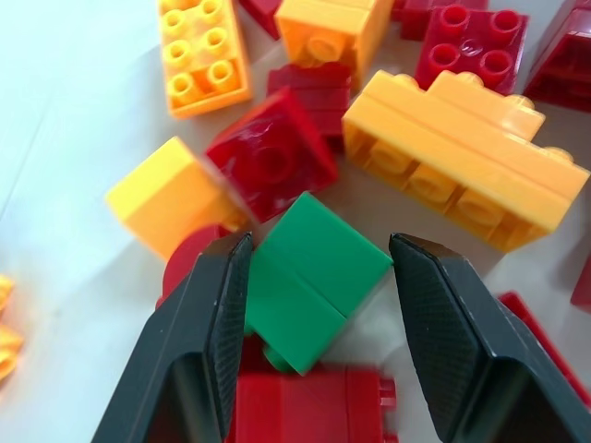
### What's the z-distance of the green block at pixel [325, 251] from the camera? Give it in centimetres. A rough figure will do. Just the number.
10

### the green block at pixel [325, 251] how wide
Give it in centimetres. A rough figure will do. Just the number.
2

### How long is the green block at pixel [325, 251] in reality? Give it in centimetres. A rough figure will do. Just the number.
3

